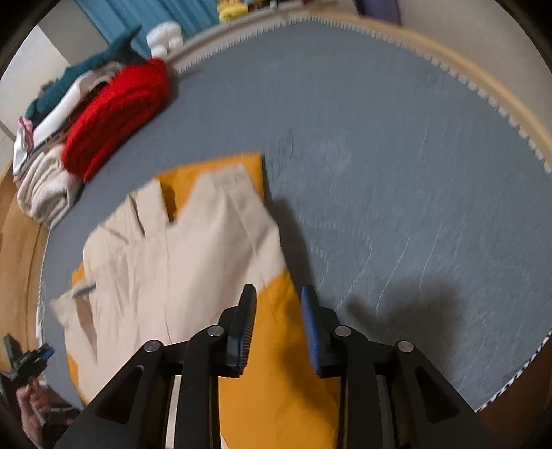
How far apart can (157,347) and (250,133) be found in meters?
0.363

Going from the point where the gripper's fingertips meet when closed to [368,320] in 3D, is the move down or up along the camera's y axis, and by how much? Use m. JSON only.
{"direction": "down", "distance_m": 0.047}

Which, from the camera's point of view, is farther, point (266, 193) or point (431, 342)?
point (266, 193)

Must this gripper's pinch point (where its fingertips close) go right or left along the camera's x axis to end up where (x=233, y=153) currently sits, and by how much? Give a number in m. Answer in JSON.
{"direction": "left", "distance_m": 0.074}

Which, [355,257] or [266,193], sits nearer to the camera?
[355,257]

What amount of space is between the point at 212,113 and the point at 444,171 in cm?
49.4

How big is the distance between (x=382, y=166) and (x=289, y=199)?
0.130 metres

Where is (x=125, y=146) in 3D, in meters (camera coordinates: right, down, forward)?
(-0.595, -0.345, 0.628)

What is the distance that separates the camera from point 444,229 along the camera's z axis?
7.22 inches

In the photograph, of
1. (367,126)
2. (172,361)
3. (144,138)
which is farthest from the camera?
(144,138)

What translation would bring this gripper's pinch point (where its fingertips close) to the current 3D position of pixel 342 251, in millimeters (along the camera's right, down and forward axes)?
(69, -18, 89)

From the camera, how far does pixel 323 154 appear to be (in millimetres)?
276

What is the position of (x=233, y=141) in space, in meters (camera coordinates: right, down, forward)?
(-0.078, -0.170, 0.357)

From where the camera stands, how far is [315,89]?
0.347 meters

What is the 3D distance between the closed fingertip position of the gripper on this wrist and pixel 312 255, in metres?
0.107

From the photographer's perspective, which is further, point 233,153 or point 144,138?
point 144,138

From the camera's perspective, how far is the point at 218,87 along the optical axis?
0.509 meters

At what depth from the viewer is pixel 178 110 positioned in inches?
21.57

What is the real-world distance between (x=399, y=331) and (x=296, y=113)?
361 millimetres

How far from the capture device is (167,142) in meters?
0.469

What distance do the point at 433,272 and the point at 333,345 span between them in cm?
17.0

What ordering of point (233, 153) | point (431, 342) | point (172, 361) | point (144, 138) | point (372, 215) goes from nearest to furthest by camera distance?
point (172, 361), point (431, 342), point (372, 215), point (233, 153), point (144, 138)

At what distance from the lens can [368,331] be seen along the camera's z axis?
17.8cm

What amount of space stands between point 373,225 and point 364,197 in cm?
3.7

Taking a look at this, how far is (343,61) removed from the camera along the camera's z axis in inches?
14.43

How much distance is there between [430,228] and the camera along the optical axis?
0.191 m

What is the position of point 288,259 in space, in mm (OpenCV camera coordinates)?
(14, 27, 236)
